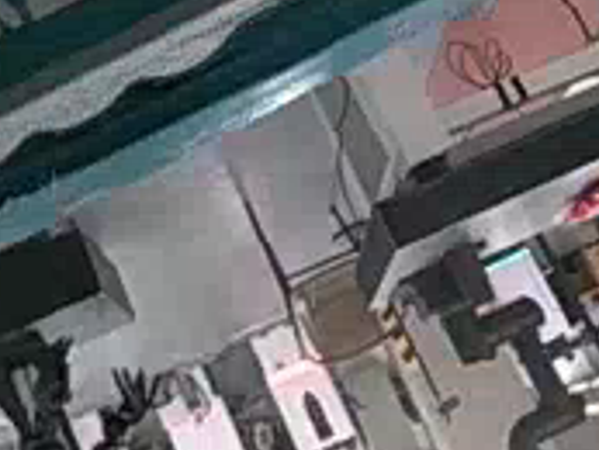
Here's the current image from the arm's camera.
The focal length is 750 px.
**Distance of the spot at (x=472, y=323) from the lens (cm)?**
172

**I need the depth offset of the spot at (x=46, y=320) relative to the spot at (x=590, y=67), please. In cm, please.**
95

**Quick sanity check: the spot at (x=486, y=195) more than 90 cm out from the camera?**
Yes

**Quick one: depth of the spot at (x=403, y=261) (cm)?**
150

**i need the depth for the spot at (x=576, y=136)
In cm, please.**
141

**What's the 3D distance the spot at (x=46, y=320) to the spot at (x=590, y=67) (cm)?**
182

**What is the distance between the spot at (x=576, y=136) and the spot at (x=403, y=261), measured point to point (cm)?**
41

**From this vantage point, how far off is the spot at (x=545, y=150) (cm)?**
141

